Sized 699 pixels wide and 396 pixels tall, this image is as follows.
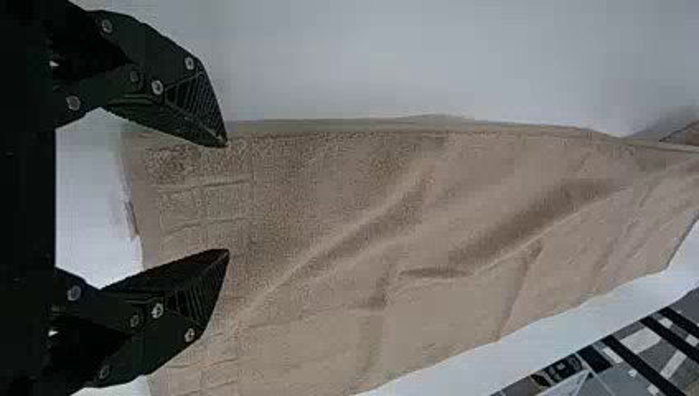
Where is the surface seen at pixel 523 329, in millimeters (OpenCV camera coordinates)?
(249, 196, 525)

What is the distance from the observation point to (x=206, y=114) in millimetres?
176

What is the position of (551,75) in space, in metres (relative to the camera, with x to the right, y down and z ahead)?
(0.170, -0.105, 0.306)

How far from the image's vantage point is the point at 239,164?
0.762 feet

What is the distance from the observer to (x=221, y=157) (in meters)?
0.226

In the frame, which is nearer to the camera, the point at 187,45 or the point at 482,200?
the point at 187,45

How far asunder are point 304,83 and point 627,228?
0.502m

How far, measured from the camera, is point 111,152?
0.201 m

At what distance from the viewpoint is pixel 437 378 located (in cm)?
49.3

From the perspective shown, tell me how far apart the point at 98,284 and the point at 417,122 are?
249mm

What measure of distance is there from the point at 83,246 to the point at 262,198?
11.1cm

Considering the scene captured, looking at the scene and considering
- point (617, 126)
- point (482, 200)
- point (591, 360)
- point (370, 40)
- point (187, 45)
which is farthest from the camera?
point (591, 360)

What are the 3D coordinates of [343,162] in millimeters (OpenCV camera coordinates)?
(-8, -25, 262)

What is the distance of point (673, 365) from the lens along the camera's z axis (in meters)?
4.827

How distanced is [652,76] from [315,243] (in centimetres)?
37.9

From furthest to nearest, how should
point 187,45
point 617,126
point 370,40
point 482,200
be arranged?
point 617,126 > point 482,200 > point 370,40 > point 187,45

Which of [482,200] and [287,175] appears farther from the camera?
[482,200]

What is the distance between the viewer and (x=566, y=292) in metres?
0.510

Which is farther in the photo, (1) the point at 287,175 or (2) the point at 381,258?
(2) the point at 381,258

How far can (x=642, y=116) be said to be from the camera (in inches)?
15.36

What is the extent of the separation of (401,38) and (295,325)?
0.252 meters

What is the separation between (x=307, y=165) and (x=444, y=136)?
0.373ft

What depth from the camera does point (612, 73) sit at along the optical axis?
337 millimetres
